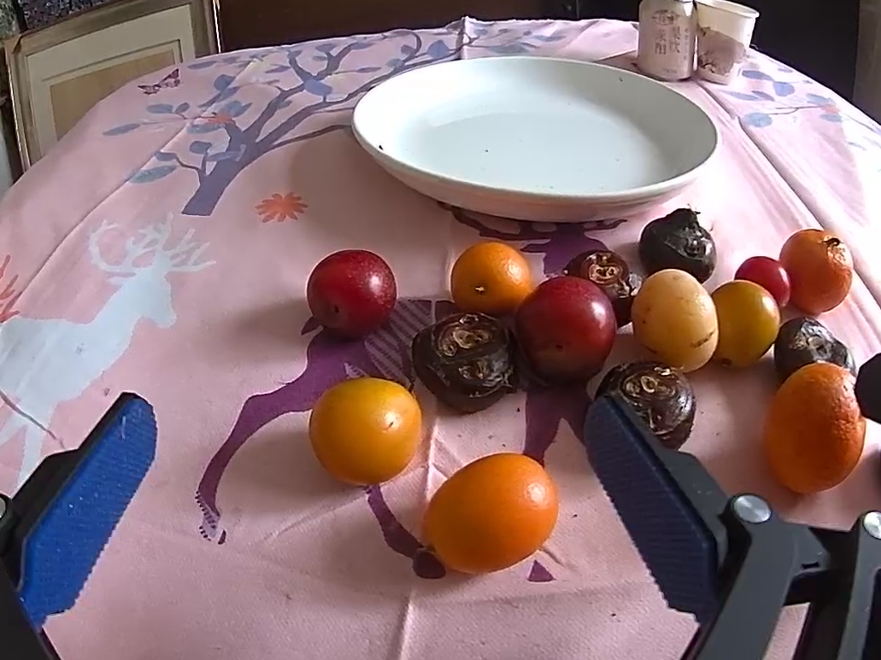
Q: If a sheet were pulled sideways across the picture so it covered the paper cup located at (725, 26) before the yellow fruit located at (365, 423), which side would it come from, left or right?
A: right
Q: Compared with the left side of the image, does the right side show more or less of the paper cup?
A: more
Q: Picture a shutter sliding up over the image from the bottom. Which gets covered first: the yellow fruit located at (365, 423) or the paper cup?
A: the yellow fruit
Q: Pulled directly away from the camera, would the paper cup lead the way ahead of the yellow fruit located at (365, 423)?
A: yes
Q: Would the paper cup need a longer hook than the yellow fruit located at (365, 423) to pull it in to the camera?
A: yes
